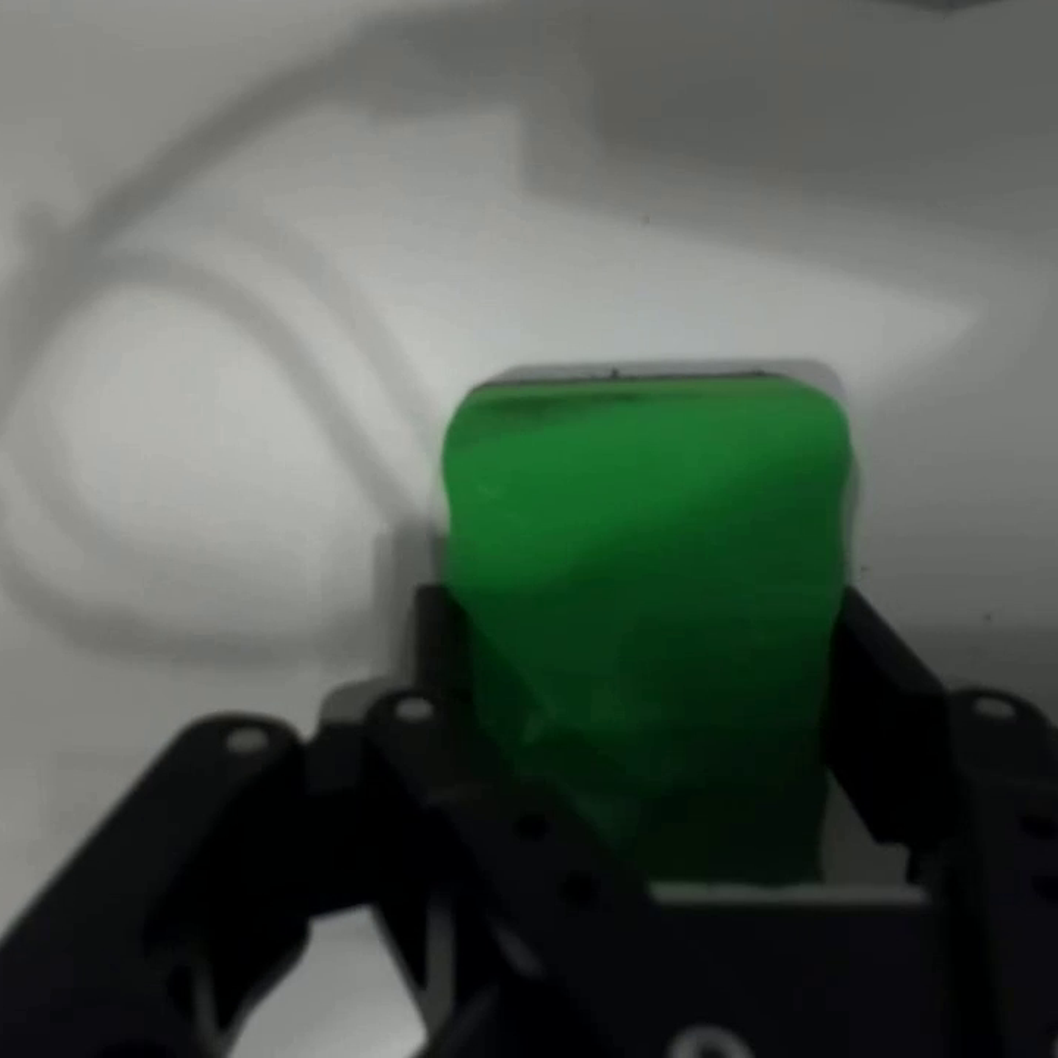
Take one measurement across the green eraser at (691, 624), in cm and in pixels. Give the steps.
True span ≈ 5.1 cm
Endpoints: (467, 615), (829, 631)
Span in pixels = √((829 - 467)² + (631 - 615)²) = 362 px
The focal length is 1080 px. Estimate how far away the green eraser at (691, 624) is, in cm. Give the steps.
Distance = focal length · true span / span in pixels = 1080 · 5.1 / 362 = 15.2 cm
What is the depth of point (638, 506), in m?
0.150
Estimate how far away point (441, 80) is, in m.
0.158
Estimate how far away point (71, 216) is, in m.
0.169
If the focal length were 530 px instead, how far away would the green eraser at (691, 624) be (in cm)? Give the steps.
Distance = focal length · true span / span in pixels = 530 · 5.1 / 362 = 7.5 cm
